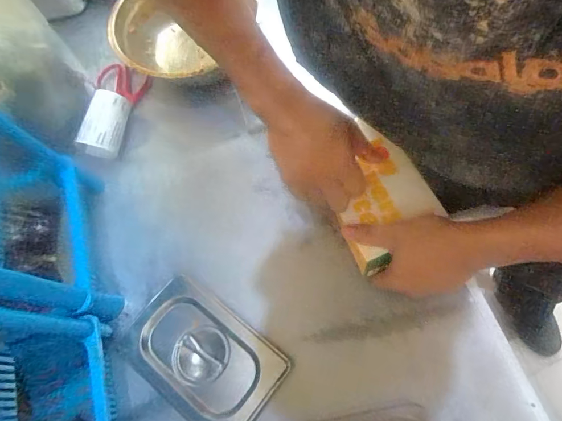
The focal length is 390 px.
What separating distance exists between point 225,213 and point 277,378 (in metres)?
0.219

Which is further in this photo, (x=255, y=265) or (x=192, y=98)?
(x=192, y=98)

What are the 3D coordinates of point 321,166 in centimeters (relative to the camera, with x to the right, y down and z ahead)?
(4.5, -4.7, 42.1)

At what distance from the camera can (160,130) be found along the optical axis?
2.016ft

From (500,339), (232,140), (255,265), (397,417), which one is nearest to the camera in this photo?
(397,417)

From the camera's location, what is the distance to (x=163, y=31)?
2.157ft

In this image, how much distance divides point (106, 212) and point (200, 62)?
0.270m

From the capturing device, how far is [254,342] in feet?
1.533

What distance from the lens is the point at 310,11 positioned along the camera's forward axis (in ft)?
0.762

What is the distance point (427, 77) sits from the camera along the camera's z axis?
0.724 feet

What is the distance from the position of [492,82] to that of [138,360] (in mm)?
459

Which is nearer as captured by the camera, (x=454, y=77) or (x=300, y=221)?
(x=454, y=77)

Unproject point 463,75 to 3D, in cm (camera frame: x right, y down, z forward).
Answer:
(9.8, -7.3, 19.8)

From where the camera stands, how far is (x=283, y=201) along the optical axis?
529 millimetres

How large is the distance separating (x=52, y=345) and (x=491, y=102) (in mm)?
465

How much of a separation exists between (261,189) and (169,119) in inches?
7.42

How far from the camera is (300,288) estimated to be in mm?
493

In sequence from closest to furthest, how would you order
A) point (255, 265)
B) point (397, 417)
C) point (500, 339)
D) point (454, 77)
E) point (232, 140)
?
point (454, 77) < point (397, 417) < point (500, 339) < point (255, 265) < point (232, 140)

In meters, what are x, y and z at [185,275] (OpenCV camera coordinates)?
(-0.114, 0.079, 0.512)

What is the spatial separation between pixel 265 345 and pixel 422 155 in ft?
0.918

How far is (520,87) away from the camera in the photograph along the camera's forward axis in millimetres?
186

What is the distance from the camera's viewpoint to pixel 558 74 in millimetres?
162

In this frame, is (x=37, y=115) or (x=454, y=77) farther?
(x=37, y=115)
